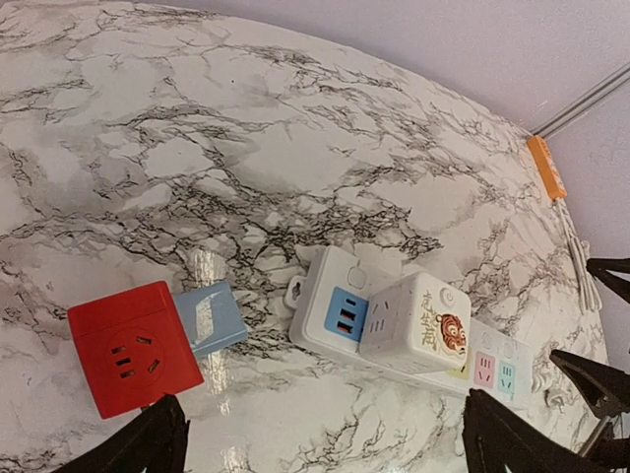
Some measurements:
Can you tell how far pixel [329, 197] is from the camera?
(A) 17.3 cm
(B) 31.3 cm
B

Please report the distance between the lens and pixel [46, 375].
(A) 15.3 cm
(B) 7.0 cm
A

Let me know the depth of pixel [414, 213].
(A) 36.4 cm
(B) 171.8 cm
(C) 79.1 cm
A

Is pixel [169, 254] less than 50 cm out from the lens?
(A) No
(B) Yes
B

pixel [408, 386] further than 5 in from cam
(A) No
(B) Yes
B

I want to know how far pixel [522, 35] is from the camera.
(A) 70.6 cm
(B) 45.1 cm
B

